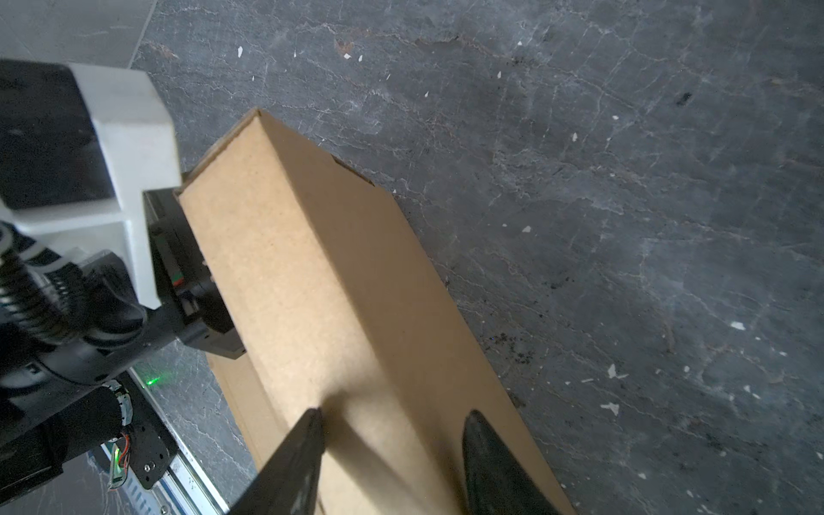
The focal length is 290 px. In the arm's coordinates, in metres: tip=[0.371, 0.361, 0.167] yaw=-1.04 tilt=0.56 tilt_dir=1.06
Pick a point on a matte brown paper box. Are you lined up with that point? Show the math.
Matte brown paper box: pixel (312, 267)
Where the gripper would land: (391, 423)
Error right in the image ≈ -0.021 m
Error up in the image ≈ 0.049 m
Image right, in the arm's axes = (cos(yaw), sin(yaw)) = (cos(-1.04), sin(-1.04)) = (0.506, -0.862)
Image up, in the arm's axes = (-sin(yaw), cos(yaw)) = (0.862, 0.506)
Move = error right × image right + error up × image up = -0.021 × (0.506, -0.862) + 0.049 × (0.862, 0.506) = (0.032, 0.043) m
Goal = tip + move = (0.371, 0.361) + (0.032, 0.043) = (0.403, 0.404) m
Distance to move = √(0.032² + 0.043²) = 0.054 m
Lined up (within 0.02 m)? 0.054 ≥ 0.02, so no
